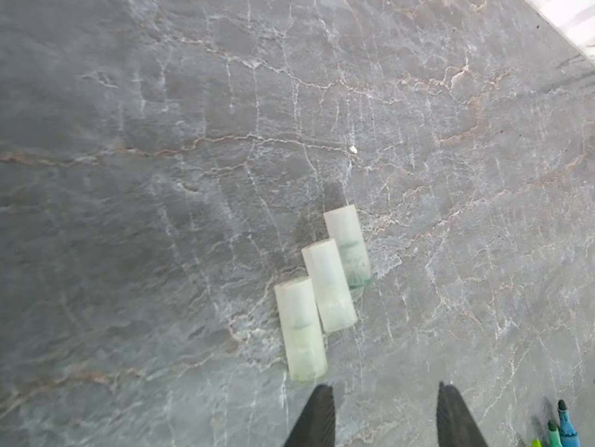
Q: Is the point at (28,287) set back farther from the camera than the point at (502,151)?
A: Nope
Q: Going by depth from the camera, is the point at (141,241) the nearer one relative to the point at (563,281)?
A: Yep
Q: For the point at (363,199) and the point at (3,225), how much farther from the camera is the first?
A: 6.6 centimetres
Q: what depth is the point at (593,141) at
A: 41.2 centimetres
